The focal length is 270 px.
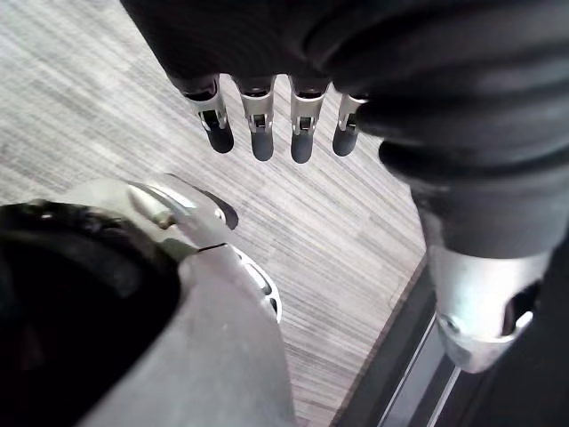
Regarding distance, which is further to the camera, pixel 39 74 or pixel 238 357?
pixel 39 74

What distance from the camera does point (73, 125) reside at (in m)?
0.48

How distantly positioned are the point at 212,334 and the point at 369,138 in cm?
70.4

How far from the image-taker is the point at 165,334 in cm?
10.4

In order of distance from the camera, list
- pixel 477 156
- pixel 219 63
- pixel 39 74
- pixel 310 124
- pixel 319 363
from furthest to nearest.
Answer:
pixel 319 363
pixel 39 74
pixel 310 124
pixel 219 63
pixel 477 156

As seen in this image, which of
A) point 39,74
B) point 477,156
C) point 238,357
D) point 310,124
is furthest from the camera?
point 39,74

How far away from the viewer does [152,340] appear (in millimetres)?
104

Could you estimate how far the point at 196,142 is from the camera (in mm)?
560

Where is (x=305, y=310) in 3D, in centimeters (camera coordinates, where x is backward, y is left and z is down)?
(-71.4, -3.5, 23.3)

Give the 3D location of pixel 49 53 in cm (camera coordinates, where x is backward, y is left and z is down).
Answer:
(-45.5, 41.6, -28.8)

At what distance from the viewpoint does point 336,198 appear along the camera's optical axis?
70.8cm

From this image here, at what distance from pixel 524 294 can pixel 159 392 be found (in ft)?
0.38

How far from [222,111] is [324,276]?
62.6 centimetres

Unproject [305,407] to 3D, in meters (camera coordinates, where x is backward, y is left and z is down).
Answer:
(-0.759, -0.037, 0.521)

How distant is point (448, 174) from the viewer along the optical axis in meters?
0.06

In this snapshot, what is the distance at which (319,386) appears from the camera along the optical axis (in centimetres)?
76.6

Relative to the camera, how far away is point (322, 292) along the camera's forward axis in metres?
0.73

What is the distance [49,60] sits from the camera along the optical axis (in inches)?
17.96

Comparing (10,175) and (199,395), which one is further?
(10,175)

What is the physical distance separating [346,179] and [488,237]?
0.66 metres

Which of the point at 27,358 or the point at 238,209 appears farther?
the point at 238,209

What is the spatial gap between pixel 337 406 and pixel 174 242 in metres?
0.84

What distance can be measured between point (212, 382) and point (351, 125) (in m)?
0.14
